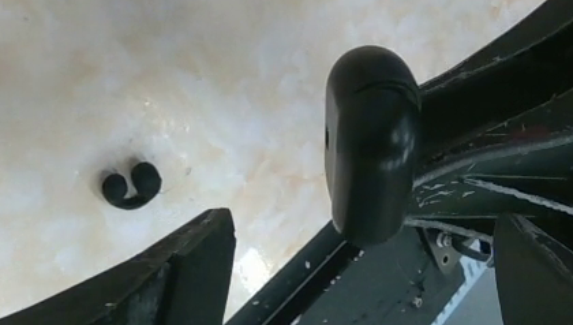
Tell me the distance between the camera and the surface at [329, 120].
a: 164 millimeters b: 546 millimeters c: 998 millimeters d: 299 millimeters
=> a
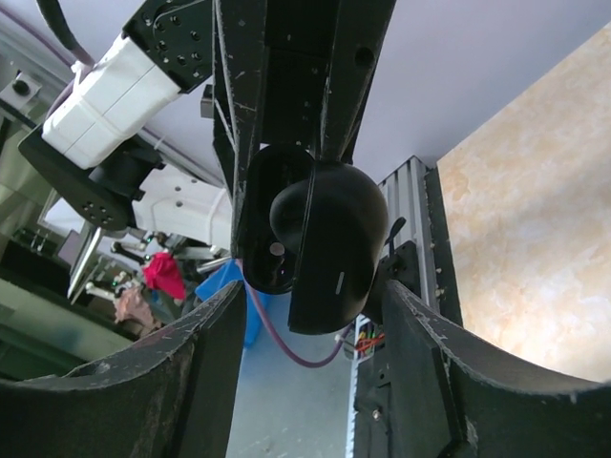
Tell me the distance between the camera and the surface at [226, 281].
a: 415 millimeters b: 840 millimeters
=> b
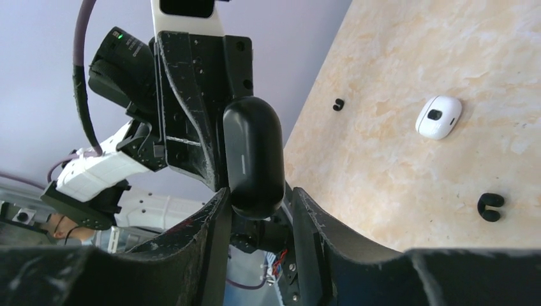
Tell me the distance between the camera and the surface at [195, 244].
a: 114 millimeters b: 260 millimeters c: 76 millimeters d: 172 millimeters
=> c
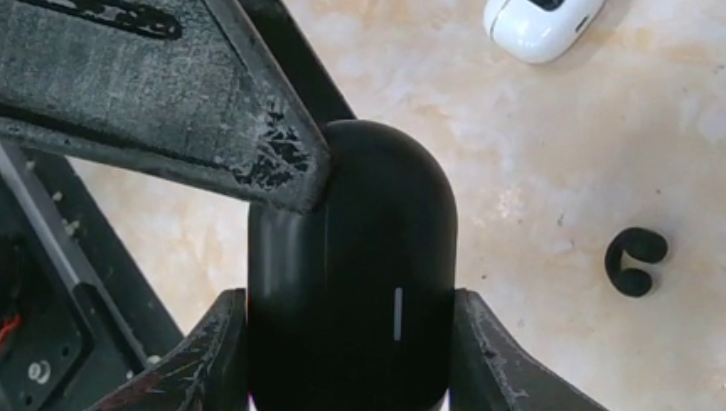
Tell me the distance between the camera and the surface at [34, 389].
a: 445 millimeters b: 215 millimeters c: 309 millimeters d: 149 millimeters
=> a
